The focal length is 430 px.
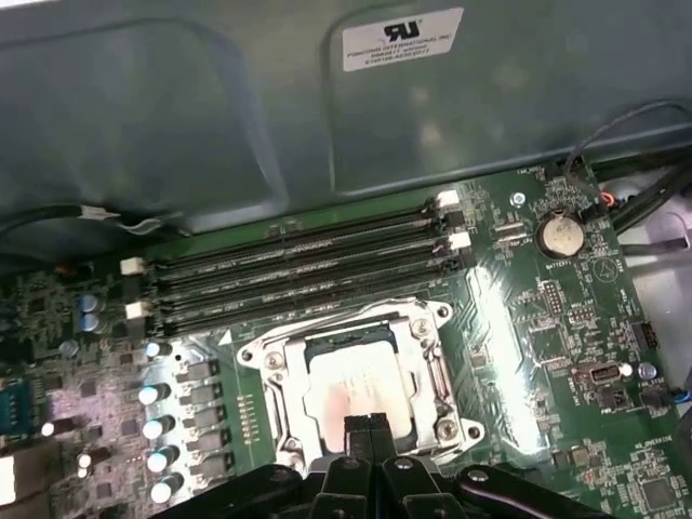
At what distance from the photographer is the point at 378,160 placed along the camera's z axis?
17.9 centimetres

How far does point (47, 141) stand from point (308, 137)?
0.256 feet

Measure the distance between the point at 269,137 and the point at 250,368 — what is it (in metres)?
0.11

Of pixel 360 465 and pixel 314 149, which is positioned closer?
pixel 360 465

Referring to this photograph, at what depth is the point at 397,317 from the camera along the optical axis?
20.0 centimetres

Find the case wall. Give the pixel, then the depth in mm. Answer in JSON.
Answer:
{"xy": [217, 96], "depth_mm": 118}

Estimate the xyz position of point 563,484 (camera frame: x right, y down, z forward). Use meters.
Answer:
(0.099, 0.100, 0.191)

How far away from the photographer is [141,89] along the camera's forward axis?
4.27 inches

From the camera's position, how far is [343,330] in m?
0.20

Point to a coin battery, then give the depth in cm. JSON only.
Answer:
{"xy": [558, 233], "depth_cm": 20.7}

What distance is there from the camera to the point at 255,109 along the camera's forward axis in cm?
12.7

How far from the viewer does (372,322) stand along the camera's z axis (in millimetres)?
200

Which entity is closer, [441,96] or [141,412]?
[441,96]

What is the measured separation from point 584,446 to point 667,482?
0.04 meters

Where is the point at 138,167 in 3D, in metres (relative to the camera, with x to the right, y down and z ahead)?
(-0.070, -0.033, 0.146)

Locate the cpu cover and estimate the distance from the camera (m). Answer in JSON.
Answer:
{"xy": [271, 358], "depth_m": 0.196}

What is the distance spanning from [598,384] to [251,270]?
0.17 meters

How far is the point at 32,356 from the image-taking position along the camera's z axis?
19.9 cm

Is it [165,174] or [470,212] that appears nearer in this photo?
[165,174]

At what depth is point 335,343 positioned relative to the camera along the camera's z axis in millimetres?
199
